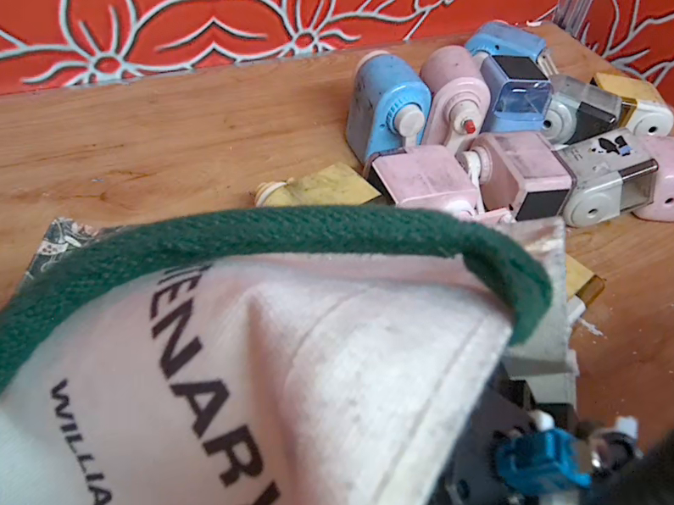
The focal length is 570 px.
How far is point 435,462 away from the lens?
3.35 inches

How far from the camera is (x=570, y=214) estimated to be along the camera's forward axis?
1.631 ft

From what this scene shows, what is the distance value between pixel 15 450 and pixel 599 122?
572 millimetres

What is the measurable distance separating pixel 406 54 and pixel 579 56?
25.6cm

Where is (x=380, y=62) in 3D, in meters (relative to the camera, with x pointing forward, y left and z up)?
(0.523, -0.040, 0.164)

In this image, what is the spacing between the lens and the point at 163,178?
48.1 centimetres

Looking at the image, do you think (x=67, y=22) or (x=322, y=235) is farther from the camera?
(x=67, y=22)

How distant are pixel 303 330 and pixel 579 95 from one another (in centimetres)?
54.9

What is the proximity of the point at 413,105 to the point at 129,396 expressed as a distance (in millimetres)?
420

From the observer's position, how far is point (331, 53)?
2.209 ft

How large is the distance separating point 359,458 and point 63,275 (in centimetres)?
8.9

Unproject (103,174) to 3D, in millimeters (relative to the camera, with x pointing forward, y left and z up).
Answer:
(473, 195, 61)

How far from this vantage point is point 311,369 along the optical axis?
0.10 metres

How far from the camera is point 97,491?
11.7 centimetres

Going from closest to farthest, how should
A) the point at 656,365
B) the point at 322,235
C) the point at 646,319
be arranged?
the point at 322,235 → the point at 656,365 → the point at 646,319

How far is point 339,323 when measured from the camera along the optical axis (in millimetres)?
103

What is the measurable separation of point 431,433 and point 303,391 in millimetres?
22

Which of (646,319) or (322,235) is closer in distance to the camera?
(322,235)

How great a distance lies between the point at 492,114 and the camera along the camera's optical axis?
0.52m

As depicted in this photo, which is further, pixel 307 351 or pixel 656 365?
pixel 656 365

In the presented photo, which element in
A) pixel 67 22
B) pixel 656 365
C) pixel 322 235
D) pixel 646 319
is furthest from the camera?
pixel 67 22

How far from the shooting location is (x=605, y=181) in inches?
19.22

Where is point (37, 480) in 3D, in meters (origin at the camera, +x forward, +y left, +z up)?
(0.123, 0.065, -0.046)
